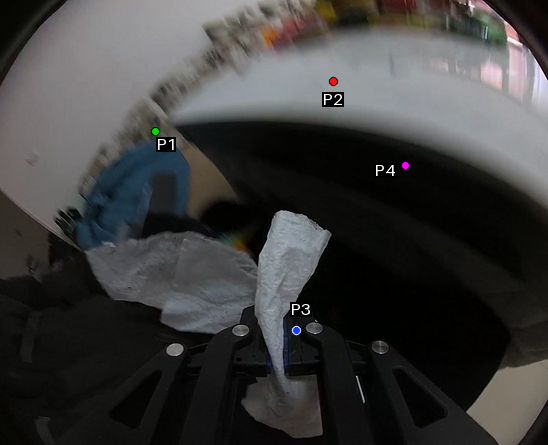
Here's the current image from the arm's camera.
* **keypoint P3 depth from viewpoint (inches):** 3
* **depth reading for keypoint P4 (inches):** 3
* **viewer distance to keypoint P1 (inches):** 40
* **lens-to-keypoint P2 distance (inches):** 4
